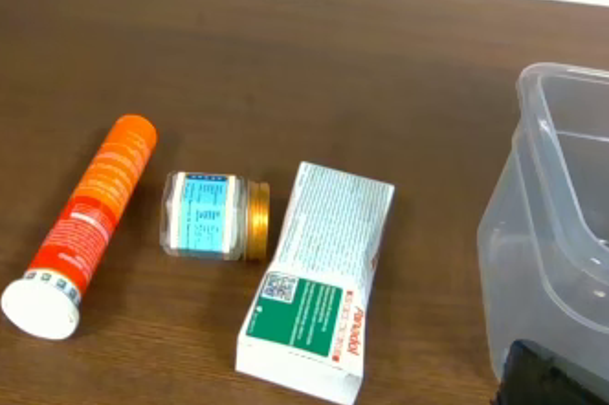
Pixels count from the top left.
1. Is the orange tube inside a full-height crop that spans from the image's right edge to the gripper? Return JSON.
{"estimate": "no"}
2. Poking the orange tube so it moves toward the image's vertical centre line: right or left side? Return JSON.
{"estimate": "left"}
